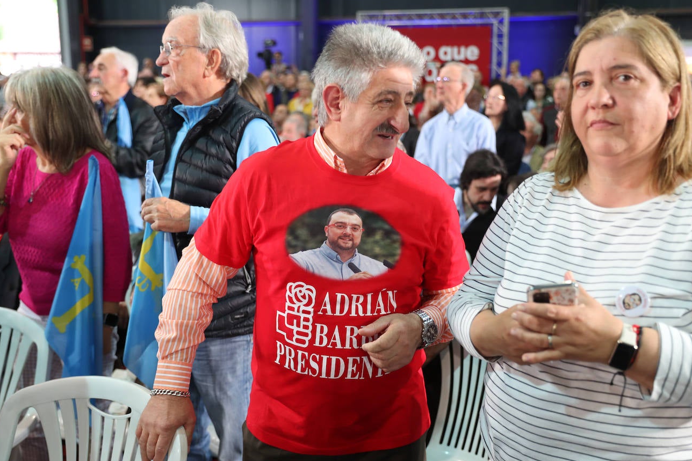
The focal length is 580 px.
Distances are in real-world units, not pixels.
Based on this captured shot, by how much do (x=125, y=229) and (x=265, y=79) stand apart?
25.7 feet

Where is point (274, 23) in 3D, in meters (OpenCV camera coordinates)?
(-1.62, -4.70, 13.34)

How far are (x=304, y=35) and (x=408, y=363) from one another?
40.5 ft

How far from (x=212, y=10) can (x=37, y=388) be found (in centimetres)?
127

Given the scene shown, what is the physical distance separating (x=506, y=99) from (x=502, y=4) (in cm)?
871

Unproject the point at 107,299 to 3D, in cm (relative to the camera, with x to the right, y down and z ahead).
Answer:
(-87, 25, 214)

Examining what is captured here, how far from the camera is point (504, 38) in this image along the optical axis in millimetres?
11821

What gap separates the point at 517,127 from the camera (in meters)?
4.60

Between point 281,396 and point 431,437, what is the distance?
3.20ft

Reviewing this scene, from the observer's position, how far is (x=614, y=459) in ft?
3.13

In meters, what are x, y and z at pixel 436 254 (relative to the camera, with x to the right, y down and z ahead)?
(0.20, 0.05, 1.28)

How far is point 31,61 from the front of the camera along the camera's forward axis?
41.8ft

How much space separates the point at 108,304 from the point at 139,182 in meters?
1.85

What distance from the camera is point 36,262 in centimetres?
209

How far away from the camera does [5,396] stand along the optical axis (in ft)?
6.63

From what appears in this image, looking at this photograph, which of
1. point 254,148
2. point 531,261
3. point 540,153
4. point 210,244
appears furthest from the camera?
point 540,153

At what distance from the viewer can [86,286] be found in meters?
2.04

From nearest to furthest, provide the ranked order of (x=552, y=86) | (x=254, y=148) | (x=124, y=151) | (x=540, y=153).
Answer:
(x=254, y=148) → (x=124, y=151) → (x=540, y=153) → (x=552, y=86)

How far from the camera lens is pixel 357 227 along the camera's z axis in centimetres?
119

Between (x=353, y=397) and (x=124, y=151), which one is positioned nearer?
(x=353, y=397)

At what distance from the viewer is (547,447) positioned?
40.2 inches

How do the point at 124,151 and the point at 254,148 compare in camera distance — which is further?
the point at 124,151
